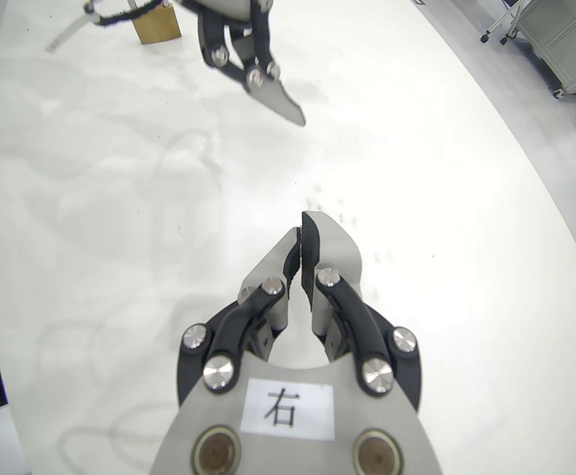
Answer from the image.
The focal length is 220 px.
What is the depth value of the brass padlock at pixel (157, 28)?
21.0 cm from the camera.
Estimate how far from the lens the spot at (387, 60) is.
I'd say 27.1 cm.
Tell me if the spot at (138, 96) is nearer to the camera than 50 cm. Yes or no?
yes
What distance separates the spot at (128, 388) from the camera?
Roughly 13.5 cm.
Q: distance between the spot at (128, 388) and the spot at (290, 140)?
About 24.0 cm apart.
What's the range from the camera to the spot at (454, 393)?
Approximately 16.8 cm.
